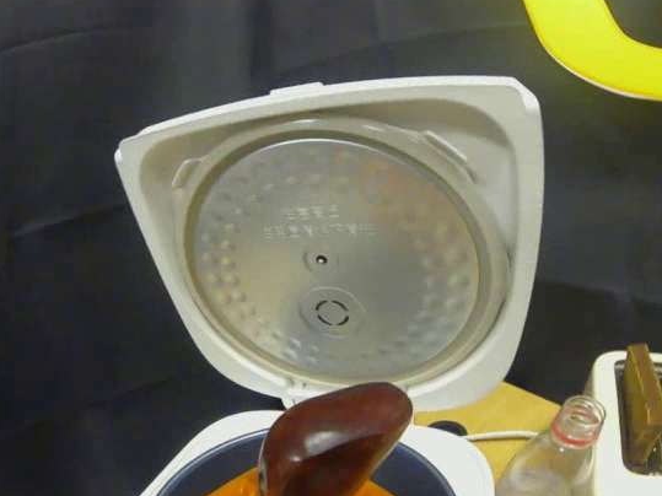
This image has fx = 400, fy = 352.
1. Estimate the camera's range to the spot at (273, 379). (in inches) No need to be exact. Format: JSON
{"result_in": 10}
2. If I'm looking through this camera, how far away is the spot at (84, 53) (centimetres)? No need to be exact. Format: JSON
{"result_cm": 58}
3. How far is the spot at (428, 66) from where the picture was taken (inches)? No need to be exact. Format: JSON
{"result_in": 19}
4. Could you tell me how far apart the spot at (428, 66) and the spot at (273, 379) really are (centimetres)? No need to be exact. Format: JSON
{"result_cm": 50}
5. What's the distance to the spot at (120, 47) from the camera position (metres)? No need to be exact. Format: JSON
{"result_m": 0.63}
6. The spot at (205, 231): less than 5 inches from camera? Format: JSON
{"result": false}
